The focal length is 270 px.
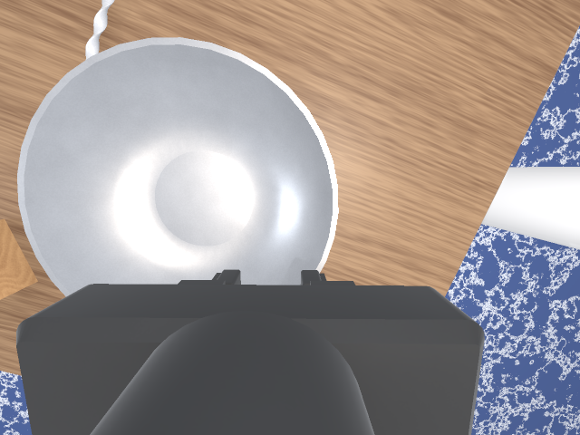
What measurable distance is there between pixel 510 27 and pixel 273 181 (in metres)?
0.18

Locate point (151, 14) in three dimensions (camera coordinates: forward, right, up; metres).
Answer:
(0.158, -0.082, 0.120)

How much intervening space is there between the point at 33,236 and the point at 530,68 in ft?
1.03

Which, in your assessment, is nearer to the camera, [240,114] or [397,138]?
[240,114]

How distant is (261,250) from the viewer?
0.589ft

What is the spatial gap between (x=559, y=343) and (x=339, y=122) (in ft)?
4.48

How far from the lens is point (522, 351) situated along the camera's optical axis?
979 mm

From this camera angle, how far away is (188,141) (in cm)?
16.8

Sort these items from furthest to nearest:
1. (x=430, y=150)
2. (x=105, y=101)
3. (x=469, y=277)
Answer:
(x=469, y=277)
(x=430, y=150)
(x=105, y=101)

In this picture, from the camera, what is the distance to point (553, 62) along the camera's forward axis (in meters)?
0.18

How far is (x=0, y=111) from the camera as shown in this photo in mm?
161

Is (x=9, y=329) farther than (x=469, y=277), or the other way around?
(x=469, y=277)

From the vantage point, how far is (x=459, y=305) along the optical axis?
0.93 metres

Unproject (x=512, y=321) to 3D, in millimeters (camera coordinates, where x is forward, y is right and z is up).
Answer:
(952, 799, -372)

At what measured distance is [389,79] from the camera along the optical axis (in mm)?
174

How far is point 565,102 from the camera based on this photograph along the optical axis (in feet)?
2.70

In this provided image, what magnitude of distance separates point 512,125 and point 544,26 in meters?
0.06
